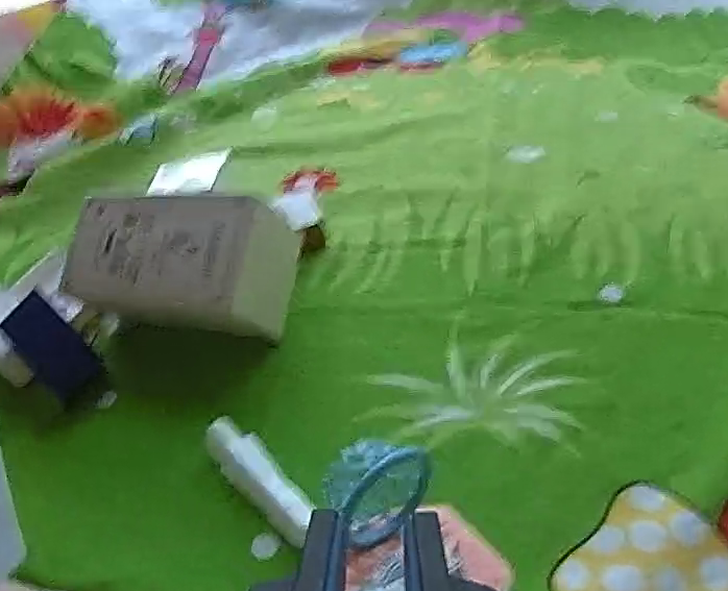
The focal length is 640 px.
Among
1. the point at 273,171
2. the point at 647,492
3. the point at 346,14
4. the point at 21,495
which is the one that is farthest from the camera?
the point at 346,14

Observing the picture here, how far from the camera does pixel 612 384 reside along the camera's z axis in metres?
0.235

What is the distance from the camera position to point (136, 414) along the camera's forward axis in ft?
0.881

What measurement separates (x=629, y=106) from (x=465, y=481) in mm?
298

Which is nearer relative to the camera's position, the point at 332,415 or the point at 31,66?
the point at 332,415

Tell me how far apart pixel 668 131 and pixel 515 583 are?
0.302 metres

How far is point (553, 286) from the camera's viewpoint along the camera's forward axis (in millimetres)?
280

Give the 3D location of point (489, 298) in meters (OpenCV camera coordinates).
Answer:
(0.056, 0.001, 0.281)

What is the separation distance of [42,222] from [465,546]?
0.358m

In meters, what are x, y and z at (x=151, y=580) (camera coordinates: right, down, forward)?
(-0.078, 0.101, 0.207)

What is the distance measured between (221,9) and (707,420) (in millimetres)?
583

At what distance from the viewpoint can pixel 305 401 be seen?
25.8 centimetres

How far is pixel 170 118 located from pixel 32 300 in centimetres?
23.9

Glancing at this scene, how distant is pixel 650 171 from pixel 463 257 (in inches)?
5.10

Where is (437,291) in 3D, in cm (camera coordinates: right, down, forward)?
(3.3, -0.2, 29.0)

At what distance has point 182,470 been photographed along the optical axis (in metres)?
0.243

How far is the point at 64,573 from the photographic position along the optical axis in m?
0.212

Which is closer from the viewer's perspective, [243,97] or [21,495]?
[21,495]

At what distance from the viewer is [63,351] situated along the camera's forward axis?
0.269 metres

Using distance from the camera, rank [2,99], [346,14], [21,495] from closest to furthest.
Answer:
[21,495] < [2,99] < [346,14]

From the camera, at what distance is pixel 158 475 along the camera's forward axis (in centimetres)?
24.2

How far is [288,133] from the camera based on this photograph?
0.435 m
